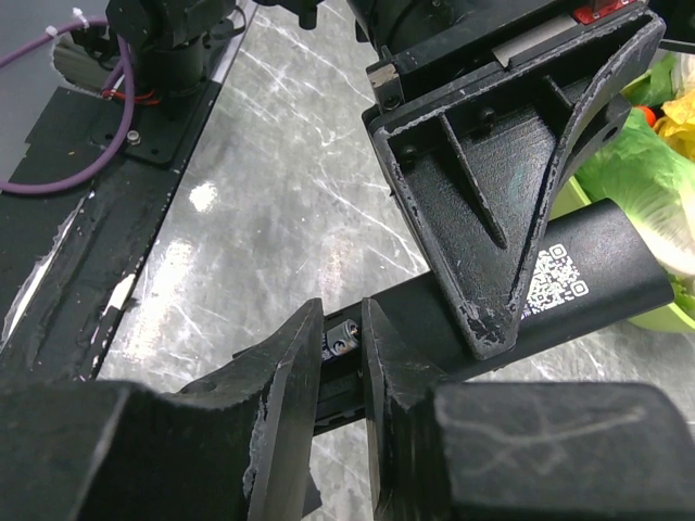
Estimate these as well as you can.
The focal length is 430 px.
Question: How far is pixel (42, 125) from where the picture was taken, in cm? A rough figure will do.
Answer: ~37 cm.

Question: Along the viewing direction, how far away is pixel (310, 334), in cm? A rough figure will do.
Answer: ~12 cm.

Question: For this image, determine the depth of pixel (45, 100). In cm, please. A rough figure will do.
Answer: ~38 cm.

